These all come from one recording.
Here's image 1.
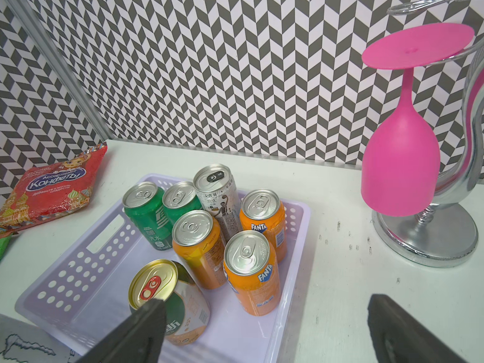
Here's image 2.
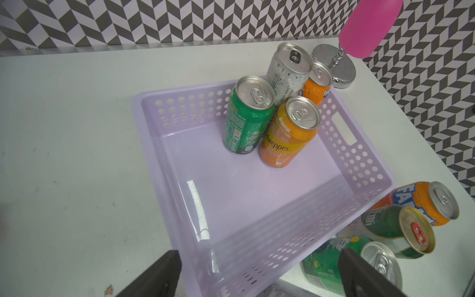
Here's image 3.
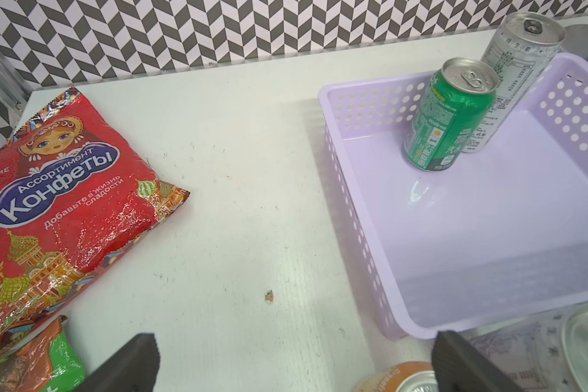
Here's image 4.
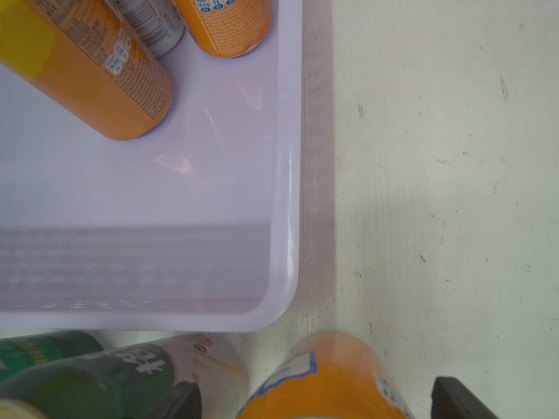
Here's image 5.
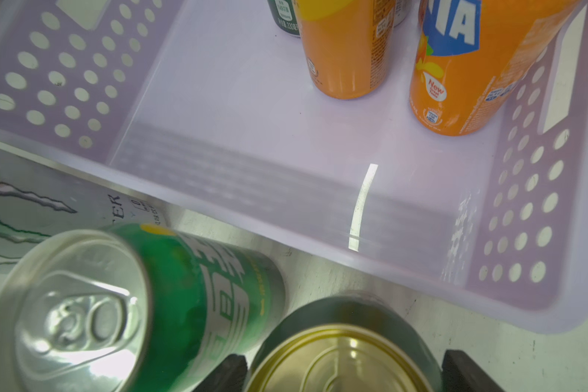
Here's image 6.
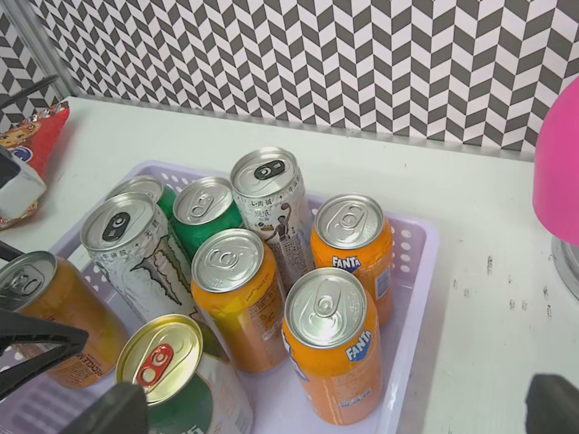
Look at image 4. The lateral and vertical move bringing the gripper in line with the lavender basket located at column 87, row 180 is 0.16 m left and 0.02 m up.
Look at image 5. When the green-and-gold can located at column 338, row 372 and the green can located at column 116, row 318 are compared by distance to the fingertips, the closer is the green-and-gold can.
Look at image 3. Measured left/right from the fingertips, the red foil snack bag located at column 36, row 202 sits 0.26 m left.
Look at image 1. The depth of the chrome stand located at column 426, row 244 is 0.32 m.
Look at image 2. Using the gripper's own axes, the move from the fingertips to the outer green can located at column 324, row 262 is 0.09 m right, 0.12 m down and 0.08 m forward.
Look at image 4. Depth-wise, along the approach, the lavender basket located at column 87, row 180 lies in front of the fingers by 0.15 m.
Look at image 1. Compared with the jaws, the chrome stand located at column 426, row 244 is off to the right.
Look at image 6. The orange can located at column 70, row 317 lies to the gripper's left.
